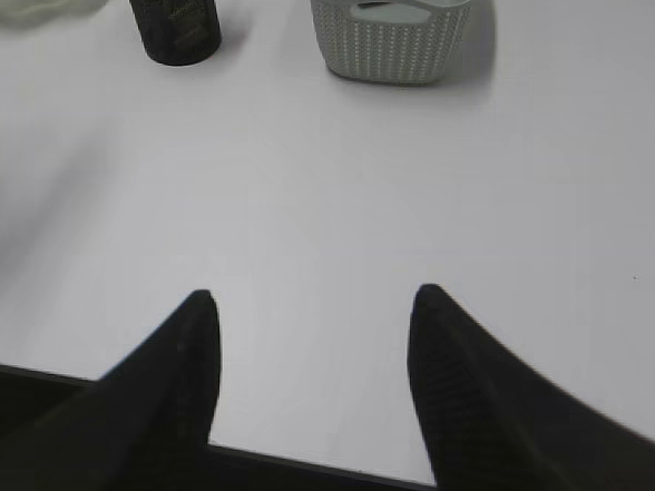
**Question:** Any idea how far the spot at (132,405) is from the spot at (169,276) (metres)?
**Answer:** 0.331 m

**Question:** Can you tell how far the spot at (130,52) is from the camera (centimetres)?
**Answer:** 54.4 cm

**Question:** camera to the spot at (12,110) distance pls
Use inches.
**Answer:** 19.7 in

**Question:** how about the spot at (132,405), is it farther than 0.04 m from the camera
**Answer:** yes

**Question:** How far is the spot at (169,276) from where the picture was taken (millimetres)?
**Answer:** 396 mm

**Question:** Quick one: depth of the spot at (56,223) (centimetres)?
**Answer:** 42.6 cm

